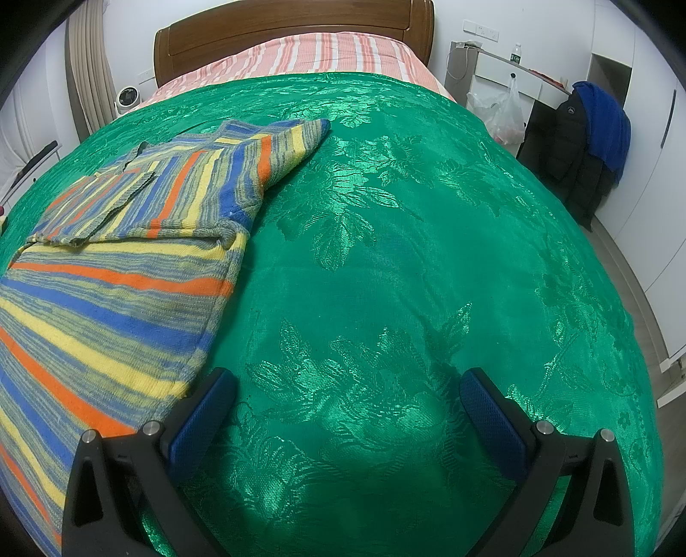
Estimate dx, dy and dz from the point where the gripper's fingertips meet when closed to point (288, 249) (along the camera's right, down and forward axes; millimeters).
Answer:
(-31, -61, 8)

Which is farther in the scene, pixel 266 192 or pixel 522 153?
pixel 522 153

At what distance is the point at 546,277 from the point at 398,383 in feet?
0.356

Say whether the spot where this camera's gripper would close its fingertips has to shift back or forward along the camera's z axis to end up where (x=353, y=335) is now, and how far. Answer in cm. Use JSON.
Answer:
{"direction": "back", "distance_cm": 2.3}

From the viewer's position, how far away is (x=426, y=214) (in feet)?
0.490

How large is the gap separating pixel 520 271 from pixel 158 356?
18.2 cm

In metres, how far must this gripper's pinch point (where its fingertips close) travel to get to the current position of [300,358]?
0.036

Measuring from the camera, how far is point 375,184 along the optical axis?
17.0 cm

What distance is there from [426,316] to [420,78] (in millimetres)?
1190

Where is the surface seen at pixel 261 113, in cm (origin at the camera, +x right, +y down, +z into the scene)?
(-12.0, -26.4, 30.2)

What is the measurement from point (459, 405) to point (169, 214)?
204 millimetres

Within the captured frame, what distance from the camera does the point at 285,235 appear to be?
144mm

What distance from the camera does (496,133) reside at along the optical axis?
1.068m

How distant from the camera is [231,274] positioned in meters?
0.113

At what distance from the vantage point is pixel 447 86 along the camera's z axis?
1.195 metres

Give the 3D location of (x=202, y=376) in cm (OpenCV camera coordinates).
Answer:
(-5.8, 3.3, 9.2)

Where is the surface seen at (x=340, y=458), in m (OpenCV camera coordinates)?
(-0.002, 0.056, 0.079)

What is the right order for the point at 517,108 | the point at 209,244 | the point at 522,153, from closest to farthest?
the point at 209,244, the point at 517,108, the point at 522,153

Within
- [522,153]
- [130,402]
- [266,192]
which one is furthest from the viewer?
[522,153]

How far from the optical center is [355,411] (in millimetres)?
89

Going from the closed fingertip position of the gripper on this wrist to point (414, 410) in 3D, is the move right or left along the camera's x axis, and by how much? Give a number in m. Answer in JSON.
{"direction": "right", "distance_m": 0.025}

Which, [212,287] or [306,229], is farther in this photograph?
[306,229]

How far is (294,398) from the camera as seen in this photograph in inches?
3.59

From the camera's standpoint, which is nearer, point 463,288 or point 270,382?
point 270,382

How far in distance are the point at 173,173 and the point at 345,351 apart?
231 millimetres

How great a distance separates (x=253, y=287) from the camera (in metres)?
0.120

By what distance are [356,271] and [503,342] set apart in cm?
7.7
